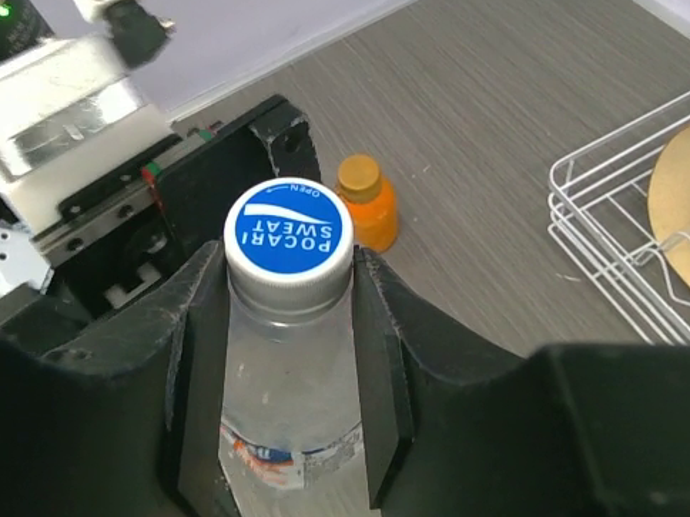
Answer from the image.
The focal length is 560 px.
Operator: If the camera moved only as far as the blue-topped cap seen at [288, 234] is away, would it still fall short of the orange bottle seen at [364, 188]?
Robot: Yes
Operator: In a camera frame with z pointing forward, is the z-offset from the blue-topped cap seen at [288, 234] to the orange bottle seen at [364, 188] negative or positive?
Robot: Positive
